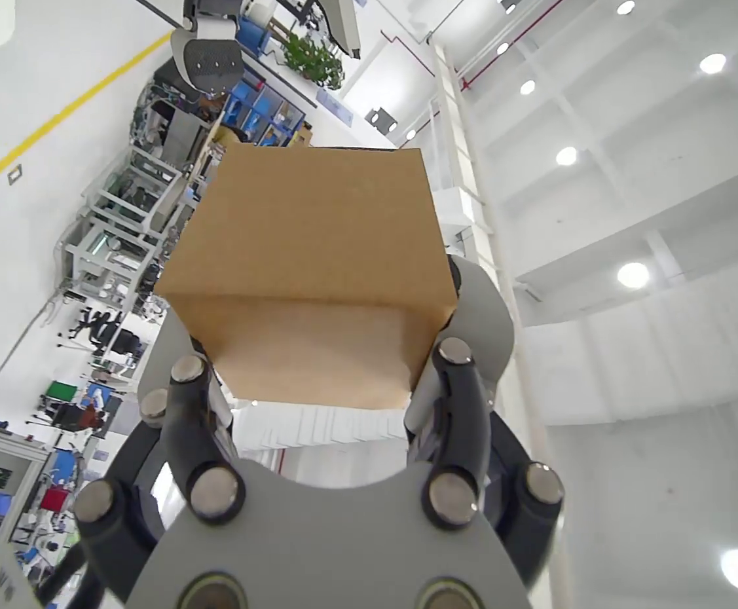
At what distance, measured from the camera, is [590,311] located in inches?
165.10

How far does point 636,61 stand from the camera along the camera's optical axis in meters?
3.887

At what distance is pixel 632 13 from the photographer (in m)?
3.940

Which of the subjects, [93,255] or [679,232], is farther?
[679,232]

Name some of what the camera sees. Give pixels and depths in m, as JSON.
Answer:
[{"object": "carton", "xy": [307, 241], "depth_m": 0.088}]

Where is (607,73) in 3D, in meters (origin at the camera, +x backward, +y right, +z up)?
(-4.219, 3.432, 3.280)

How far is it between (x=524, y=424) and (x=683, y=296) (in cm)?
212.4

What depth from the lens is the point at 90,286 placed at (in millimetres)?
3437

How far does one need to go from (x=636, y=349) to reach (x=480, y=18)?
634.8cm

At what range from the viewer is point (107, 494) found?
0.063 meters

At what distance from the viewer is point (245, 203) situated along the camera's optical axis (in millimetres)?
95

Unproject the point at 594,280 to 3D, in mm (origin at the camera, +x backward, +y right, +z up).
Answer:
(-4223, 2949, 305)

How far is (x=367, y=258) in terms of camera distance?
8.7cm

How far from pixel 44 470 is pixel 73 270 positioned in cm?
214.8

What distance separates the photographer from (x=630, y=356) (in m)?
3.561

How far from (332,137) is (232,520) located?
18.776 feet

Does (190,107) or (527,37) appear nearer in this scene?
(190,107)

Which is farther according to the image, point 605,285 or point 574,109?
point 574,109
